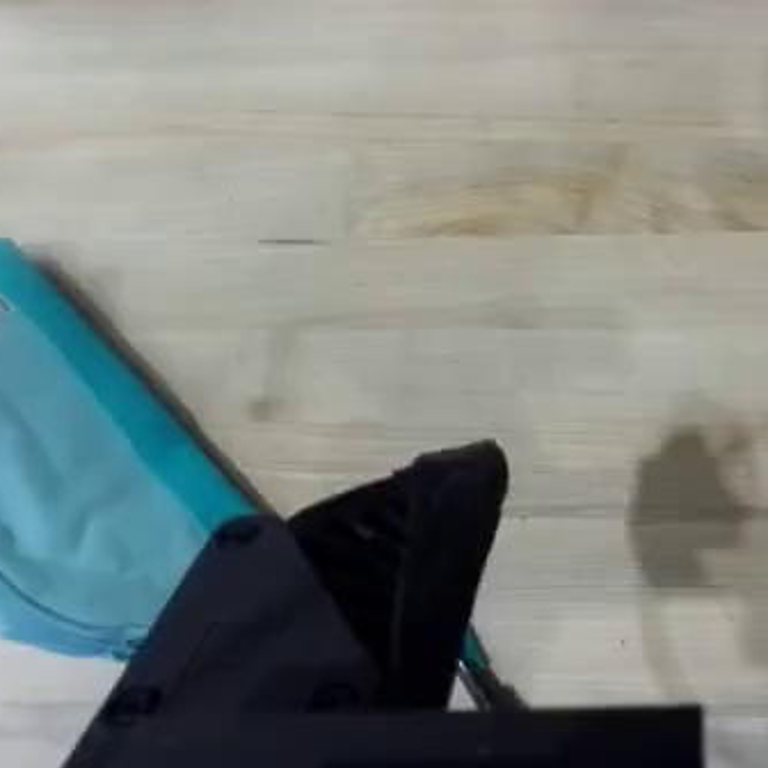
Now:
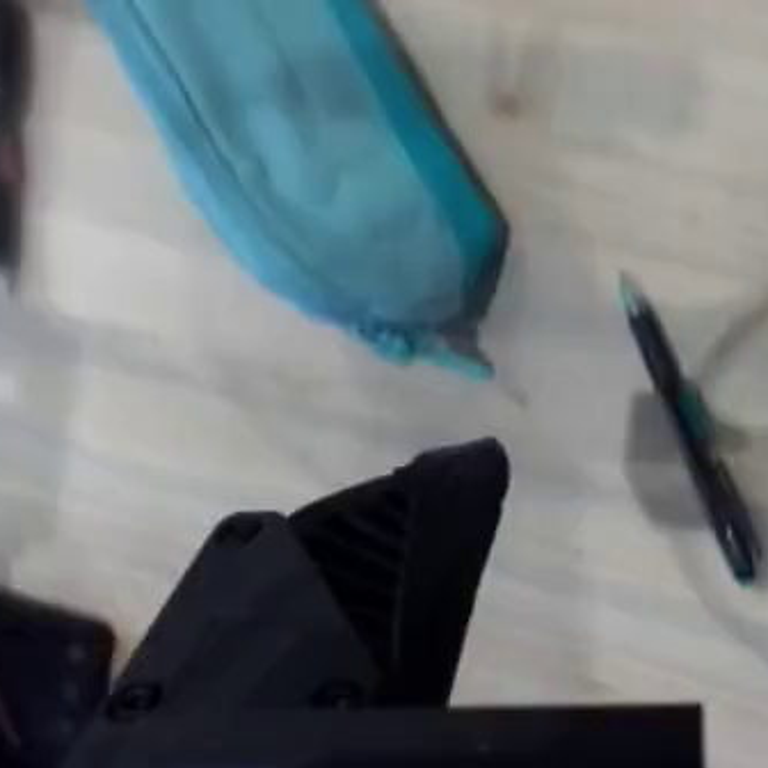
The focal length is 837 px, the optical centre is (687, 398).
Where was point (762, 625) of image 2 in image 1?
out of view
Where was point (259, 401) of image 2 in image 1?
[70, 737]
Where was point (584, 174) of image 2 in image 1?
[335, 455]
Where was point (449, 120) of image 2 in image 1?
[209, 436]
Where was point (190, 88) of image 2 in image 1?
out of view
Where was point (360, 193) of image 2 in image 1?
[109, 528]
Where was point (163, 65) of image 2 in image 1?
out of view
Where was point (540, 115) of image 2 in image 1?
[288, 414]
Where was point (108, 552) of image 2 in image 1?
out of view
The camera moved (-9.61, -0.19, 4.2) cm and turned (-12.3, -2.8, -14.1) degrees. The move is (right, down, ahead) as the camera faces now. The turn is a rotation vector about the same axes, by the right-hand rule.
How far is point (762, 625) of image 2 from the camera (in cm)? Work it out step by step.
Same point in image 1: out of view, so can't triangulate
Estimated depth ≈ 37.2 cm
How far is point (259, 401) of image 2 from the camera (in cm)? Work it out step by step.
Same point in image 1: (70, 737)
Lens distortion: small
Without the rotation = (70, 737) rotated by (12.3, 2.8, 14.1) degrees = (117, 396)
Parallax in x = 117 − 259 = -142 px
Pixels from centre = 117 − 687 = -570 px
Depth = (focal length × move right − pixels from centre × move ahead) / parallax = (837 × (-9.61) − (-570) × 4.2) / (-142) = (-8043.57 − (-2394)) / (-142) = -5649.57 / (-142) = 39.8 cm
